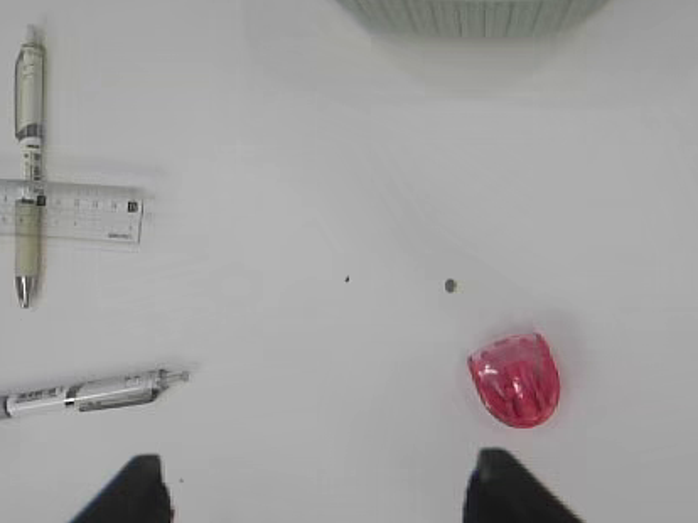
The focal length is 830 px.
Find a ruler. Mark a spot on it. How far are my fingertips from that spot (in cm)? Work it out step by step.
Where the fingertips would meet: pixel (312, 475), depth ≈ 12.1 cm
Ruler: pixel (105, 215), depth ≈ 42.6 cm
Forward = object depth - fingertip depth = 42.6 - 12.1 = 30.5 cm
Right of the fingertips ≈ -11.0 cm
Down from the fingertips ≈ -7.0 cm
Straight-line distance = √(forward² + right² + down²) = √(30.5² + (-11.0)² + (-7.0)²) = 33.2 cm
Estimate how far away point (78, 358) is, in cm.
43.1
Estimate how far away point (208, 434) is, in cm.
41.5
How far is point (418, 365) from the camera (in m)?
0.40
